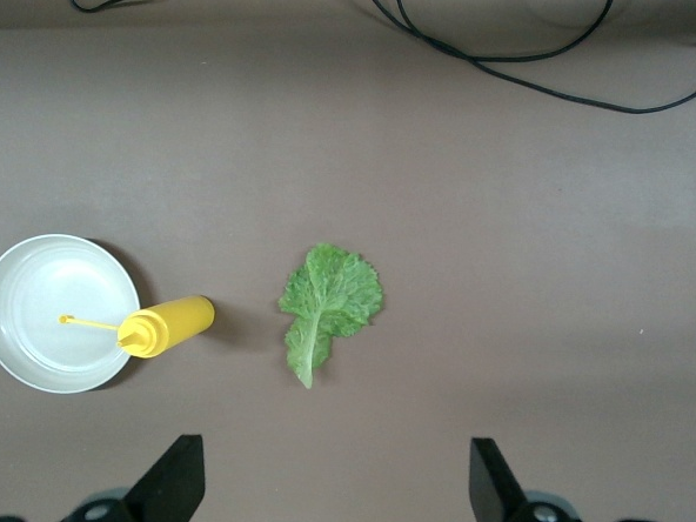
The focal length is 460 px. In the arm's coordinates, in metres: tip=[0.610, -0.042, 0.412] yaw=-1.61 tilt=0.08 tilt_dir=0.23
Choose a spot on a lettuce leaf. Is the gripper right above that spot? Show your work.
Lettuce leaf: pixel (333, 295)
Going straight down, the gripper lands at: (366, 318)
Error right in the picture ≈ -0.040 m
Error up in the picture ≈ 0.029 m
Picture right, in the arm's axes = (cos(yaw), sin(yaw)) = (cos(-1.61), sin(-1.61)) = (-0.039, -0.999)
Picture up, in the arm's axes = (-sin(yaw), cos(yaw)) = (0.999, -0.039)
Move = error right · picture right + error up · picture up = -0.040 · (-0.039, -0.999) + 0.029 · (0.999, -0.039) = (0.031, 0.039) m
Goal = tip + move = (0.610, -0.042) + (0.031, 0.039) = (0.641, -0.003) m
Distance to move = √(0.031² + 0.039²) = 0.050 m
Lined up (within 0.02 m)? 0.050 ≥ 0.02, so no
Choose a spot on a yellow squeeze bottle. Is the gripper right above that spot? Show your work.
Yellow squeeze bottle: pixel (149, 330)
Going straight down, the gripper lands at: (366, 318)
Error right in the picture ≈ -0.201 m
Error up in the picture ≈ 0.006 m, ignoring height (the point only appears below the landing spot because of the viewpoint)
Picture right, in the arm's axes = (cos(yaw), sin(yaw)) = (cos(-1.61), sin(-1.61)) = (-0.039, -0.999)
Picture up, in the arm's axes = (-sin(yaw), cos(yaw)) = (0.999, -0.039)
Move = error right · picture right + error up · picture up = -0.201 · (-0.039, -0.999) + 0.006 · (0.999, -0.039) = (0.014, 0.201) m
Goal = tip + move = (0.610, -0.042) + (0.014, 0.201) = (0.624, 0.159) m
Distance to move = √(0.014² + 0.201²) = 0.201 m
Lined up (within 0.02 m)? 0.201 ≥ 0.02, so no
